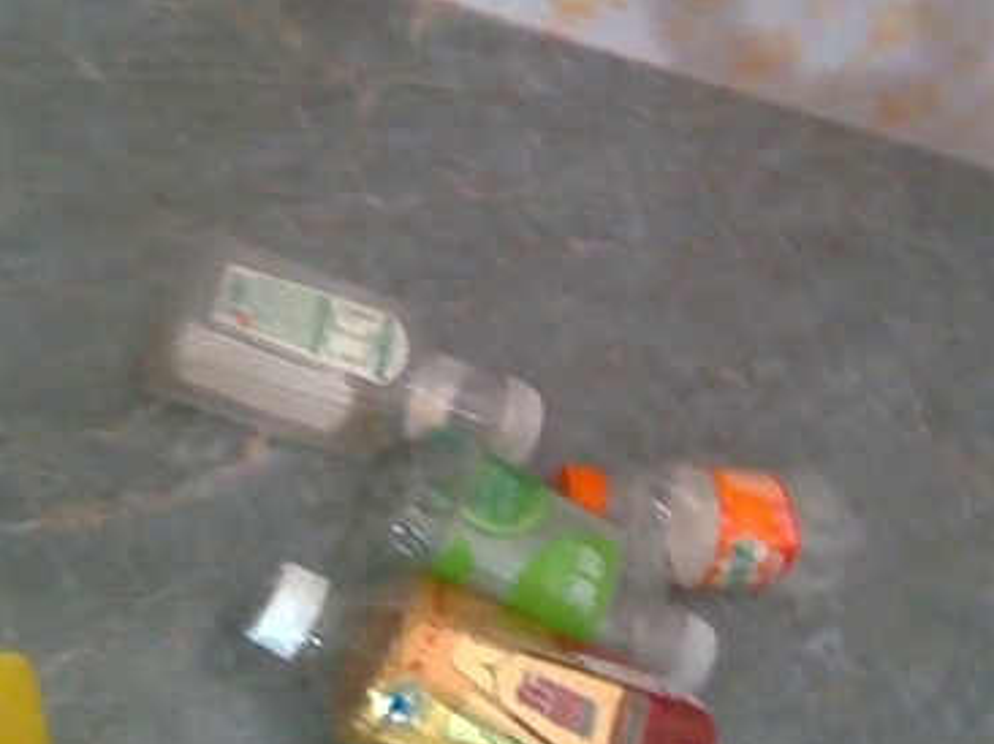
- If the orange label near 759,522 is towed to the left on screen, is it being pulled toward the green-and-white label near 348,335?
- Yes.
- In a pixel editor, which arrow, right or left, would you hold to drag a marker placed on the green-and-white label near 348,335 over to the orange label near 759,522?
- Right.
